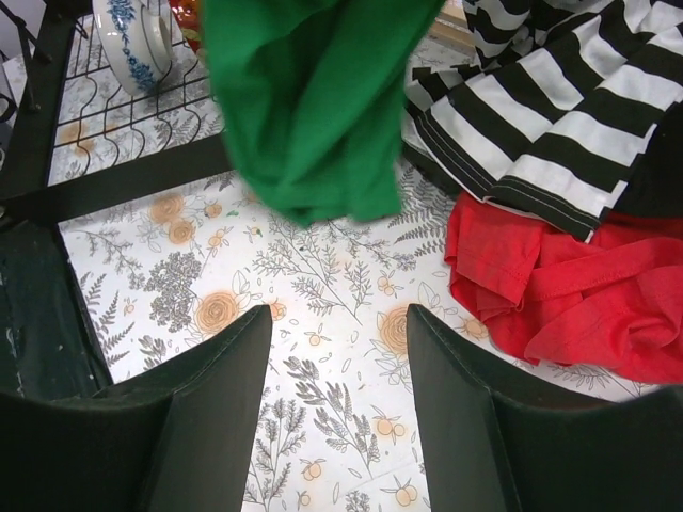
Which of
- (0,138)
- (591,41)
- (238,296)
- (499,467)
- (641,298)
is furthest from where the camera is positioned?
(0,138)

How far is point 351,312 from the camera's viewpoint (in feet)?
1.180

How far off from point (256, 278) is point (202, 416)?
0.320 m

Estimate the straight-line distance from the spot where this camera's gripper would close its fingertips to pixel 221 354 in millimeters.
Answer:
60

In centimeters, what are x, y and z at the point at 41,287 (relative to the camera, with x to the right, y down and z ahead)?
(-31.6, 2.8, 43.6)

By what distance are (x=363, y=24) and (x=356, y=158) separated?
10.7 centimetres

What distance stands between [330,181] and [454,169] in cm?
11.0

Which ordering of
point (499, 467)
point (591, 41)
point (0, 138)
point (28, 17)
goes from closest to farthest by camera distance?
point (499, 467) < point (591, 41) < point (0, 138) < point (28, 17)

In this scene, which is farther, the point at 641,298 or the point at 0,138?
the point at 0,138

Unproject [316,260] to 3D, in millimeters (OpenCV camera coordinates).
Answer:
(-24, 0, 389)

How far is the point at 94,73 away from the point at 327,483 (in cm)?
58.7

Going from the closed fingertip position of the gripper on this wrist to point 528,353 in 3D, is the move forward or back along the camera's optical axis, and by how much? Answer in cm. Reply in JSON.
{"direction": "forward", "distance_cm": 14.6}

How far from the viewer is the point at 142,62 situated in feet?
1.568

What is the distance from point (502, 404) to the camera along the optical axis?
64 millimetres

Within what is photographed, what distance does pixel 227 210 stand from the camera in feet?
1.430

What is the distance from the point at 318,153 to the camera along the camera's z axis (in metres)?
0.351

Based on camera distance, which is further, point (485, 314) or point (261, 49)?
point (485, 314)

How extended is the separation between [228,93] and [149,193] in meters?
0.191

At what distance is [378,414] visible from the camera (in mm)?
317

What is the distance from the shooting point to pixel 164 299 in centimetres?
39.9

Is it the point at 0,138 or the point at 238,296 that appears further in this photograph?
the point at 0,138

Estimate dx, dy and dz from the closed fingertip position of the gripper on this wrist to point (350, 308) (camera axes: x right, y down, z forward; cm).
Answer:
(0.9, 2.2, 21.2)

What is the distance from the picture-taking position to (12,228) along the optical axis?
48.4 cm

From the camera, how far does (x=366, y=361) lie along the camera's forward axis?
1.108 ft

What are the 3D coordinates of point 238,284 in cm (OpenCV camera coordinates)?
(-9.7, 2.2, 39.2)

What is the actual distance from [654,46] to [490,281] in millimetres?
183

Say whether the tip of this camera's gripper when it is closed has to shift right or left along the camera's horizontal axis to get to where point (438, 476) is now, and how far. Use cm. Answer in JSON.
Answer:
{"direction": "right", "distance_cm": 2.5}
